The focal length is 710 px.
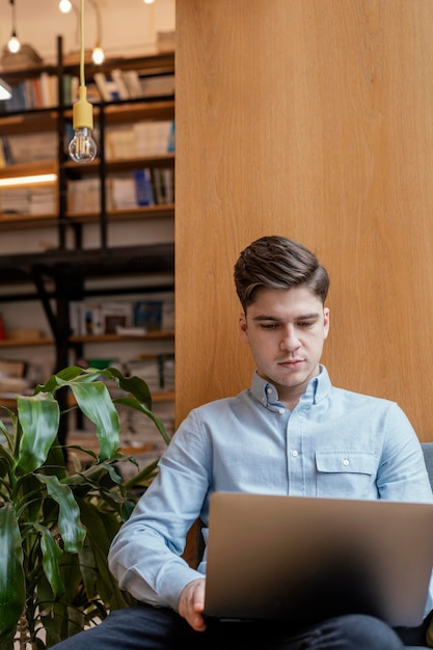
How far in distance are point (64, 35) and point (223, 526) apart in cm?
468

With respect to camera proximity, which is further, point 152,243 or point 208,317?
point 152,243

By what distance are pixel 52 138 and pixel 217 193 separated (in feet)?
10.6

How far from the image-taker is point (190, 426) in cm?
158

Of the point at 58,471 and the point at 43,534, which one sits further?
the point at 58,471

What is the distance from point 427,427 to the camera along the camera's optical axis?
1749 mm

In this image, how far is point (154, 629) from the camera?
4.07 feet

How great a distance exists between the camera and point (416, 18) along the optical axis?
1850 millimetres

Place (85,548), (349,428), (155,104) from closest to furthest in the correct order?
(349,428)
(85,548)
(155,104)

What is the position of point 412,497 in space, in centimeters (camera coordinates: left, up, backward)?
(-39, -34, -140)

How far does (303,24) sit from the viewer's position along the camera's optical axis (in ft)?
6.27

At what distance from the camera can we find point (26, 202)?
15.5 ft

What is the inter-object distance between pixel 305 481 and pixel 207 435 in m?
0.24

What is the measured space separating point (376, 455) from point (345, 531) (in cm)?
48

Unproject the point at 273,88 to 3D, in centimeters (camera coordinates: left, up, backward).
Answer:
(-15, 63, -191)

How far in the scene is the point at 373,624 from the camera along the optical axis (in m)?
0.98

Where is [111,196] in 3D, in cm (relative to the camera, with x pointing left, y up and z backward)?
(68, 83, -459)

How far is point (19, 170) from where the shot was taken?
4797mm

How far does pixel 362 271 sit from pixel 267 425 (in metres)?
0.52

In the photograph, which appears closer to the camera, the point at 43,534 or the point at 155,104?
the point at 43,534

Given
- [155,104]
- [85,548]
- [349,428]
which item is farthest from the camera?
[155,104]

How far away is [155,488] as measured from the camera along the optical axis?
148cm

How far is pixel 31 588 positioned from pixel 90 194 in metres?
3.24
